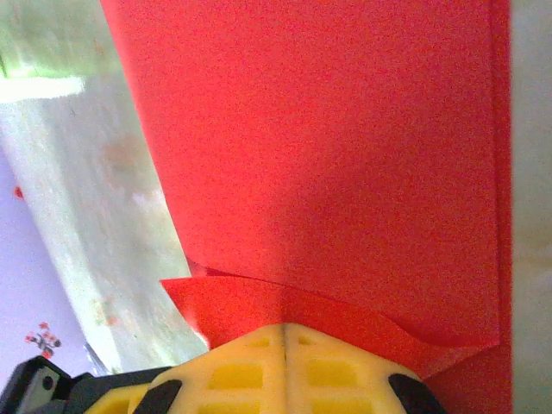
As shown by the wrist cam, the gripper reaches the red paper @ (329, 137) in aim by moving up.
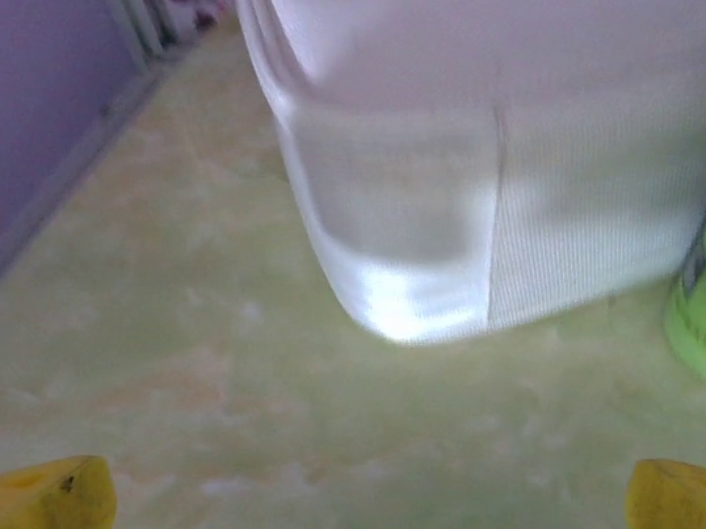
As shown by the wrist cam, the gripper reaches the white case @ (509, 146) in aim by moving up.
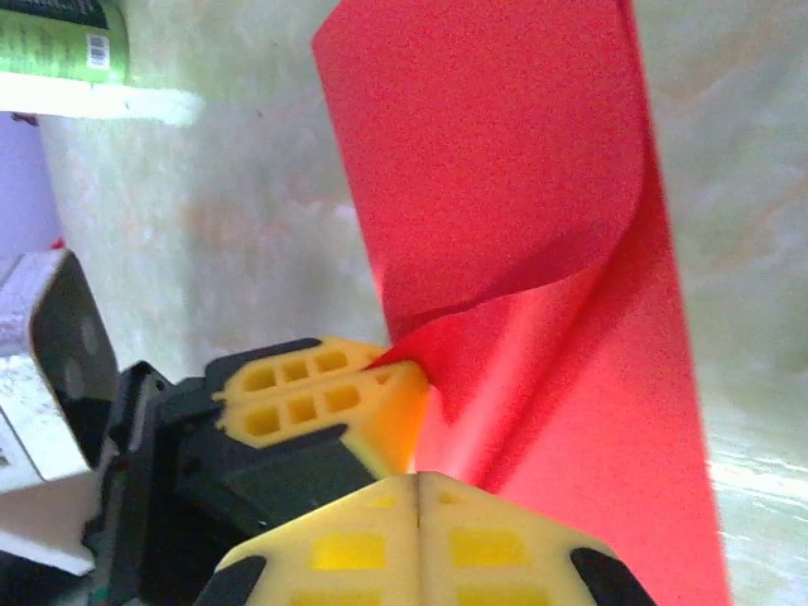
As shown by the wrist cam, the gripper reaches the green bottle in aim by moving up.
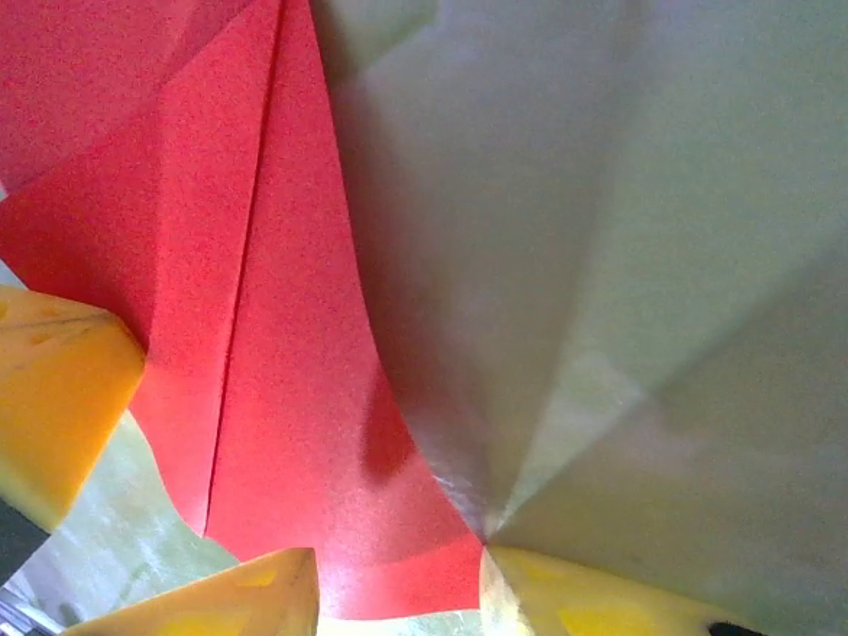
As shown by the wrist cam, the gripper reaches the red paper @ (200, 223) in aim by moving up.
